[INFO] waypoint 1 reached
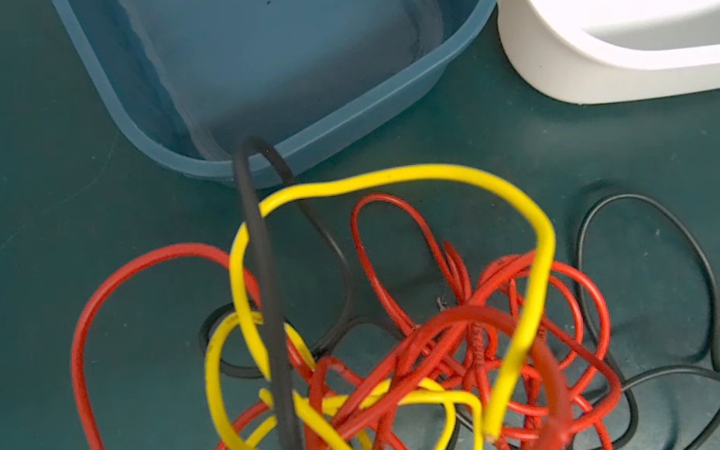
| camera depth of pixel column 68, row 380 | 242 mm |
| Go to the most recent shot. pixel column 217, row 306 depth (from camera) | 248 mm |
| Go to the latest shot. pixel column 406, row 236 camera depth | 254 mm |
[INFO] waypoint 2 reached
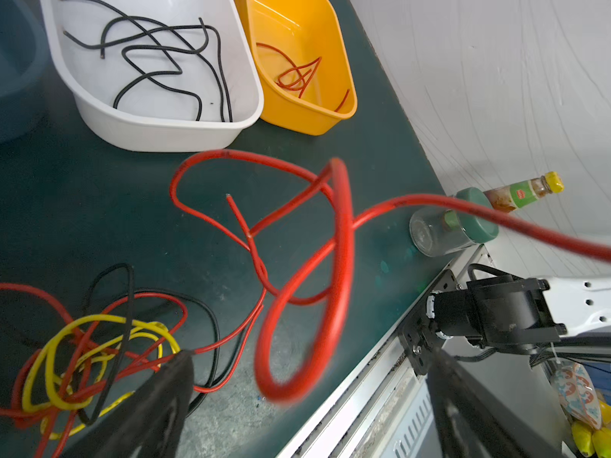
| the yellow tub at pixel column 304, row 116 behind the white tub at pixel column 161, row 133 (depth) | 114 mm |
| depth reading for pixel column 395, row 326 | 375 mm |
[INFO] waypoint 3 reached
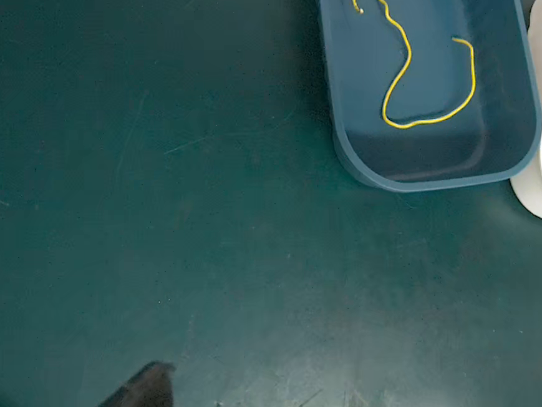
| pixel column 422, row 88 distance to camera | 341 mm |
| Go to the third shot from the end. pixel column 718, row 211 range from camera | 255 mm |
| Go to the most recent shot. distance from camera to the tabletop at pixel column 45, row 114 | 332 mm |
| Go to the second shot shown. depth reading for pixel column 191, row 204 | 262 mm |
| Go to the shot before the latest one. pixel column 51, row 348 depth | 157 mm |
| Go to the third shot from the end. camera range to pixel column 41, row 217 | 257 mm |
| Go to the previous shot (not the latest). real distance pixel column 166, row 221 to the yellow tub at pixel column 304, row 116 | 202 mm |
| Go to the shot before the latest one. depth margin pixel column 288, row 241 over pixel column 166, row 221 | 69 mm |
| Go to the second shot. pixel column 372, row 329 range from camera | 348 mm |
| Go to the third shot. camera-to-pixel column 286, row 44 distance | 344 mm |
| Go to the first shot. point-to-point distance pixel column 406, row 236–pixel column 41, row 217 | 184 mm |
